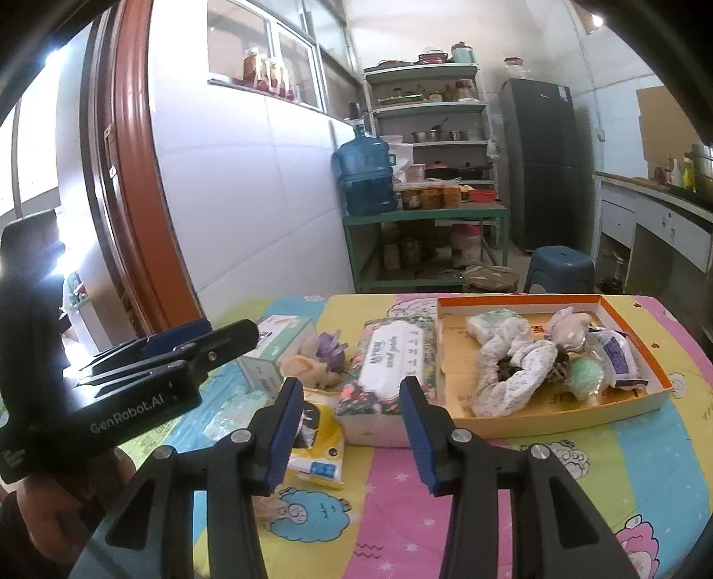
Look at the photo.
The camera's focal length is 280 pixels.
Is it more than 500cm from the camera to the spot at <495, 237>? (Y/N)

N

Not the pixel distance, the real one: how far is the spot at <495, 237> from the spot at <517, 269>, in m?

0.485

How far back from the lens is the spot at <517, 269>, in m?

1.757

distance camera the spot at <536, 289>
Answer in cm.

104.3

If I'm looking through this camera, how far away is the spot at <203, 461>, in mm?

66

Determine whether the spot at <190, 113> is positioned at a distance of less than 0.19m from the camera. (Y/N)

N

